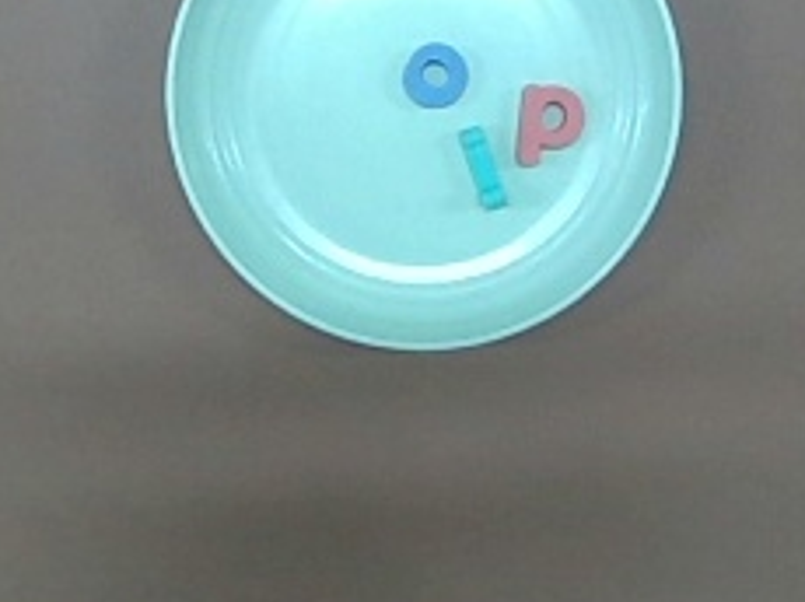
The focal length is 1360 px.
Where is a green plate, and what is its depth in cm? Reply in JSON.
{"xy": [306, 194], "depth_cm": 54.1}
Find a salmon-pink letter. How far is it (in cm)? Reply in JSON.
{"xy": [547, 124], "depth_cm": 53.9}
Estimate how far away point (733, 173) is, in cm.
54.7
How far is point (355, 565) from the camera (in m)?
0.561
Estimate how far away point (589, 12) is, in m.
0.532
